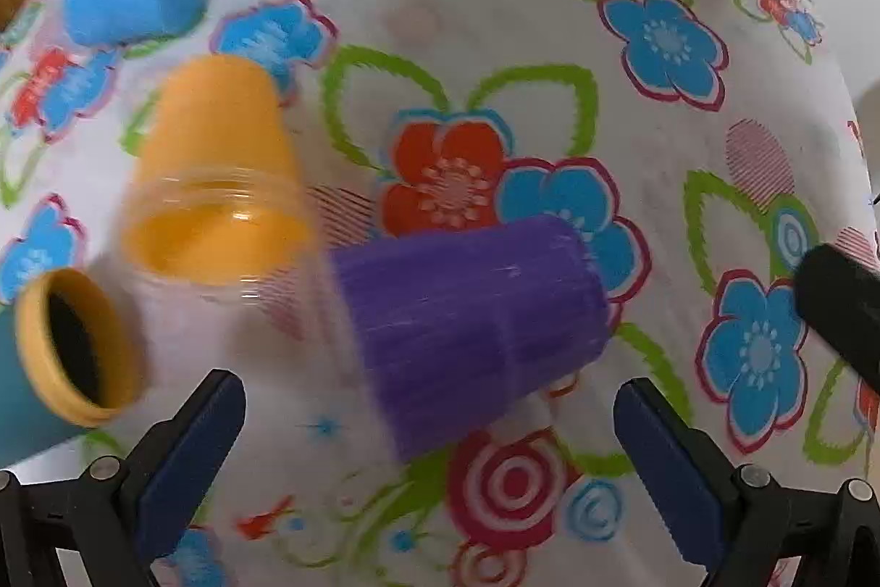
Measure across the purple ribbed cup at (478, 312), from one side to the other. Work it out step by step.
Actual span ≈ 5.2 cm
Edges: (451, 231), (510, 408)
Apparent span = √((510 − 451)² + (408 − 231)²) = 187 px
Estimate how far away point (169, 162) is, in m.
0.115
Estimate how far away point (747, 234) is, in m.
0.175
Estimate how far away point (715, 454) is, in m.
0.070
